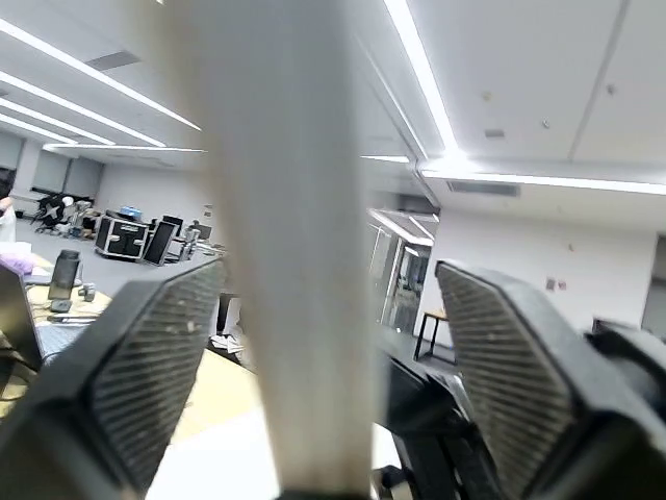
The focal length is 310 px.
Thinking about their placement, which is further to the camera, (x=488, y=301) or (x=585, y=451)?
(x=488, y=301)

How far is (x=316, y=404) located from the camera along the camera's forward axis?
77 mm

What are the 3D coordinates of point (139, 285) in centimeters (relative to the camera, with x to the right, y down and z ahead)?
(-4.1, 0.6, 6.8)

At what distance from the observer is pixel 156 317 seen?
6.4cm

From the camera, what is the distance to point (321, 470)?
0.268ft

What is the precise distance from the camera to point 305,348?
0.240 ft

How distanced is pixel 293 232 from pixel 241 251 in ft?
0.039

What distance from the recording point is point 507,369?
0.062m

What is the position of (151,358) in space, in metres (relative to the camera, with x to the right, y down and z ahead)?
(-0.036, 0.020, 0.063)

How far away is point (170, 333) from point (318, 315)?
1.28 inches

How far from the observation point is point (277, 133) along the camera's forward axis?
5.8 centimetres

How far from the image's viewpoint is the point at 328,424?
0.079 metres

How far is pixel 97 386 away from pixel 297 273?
0.130ft

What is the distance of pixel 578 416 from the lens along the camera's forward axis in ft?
0.157

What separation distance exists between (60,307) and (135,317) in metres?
1.468

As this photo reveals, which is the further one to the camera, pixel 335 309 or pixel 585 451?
pixel 335 309

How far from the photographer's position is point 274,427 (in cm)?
7.7

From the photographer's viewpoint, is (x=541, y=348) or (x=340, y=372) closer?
(x=541, y=348)

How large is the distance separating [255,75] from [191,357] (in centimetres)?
6.4

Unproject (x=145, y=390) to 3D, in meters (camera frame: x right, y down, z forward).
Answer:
(-0.036, 0.026, 0.062)

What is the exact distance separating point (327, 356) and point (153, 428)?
0.127 ft
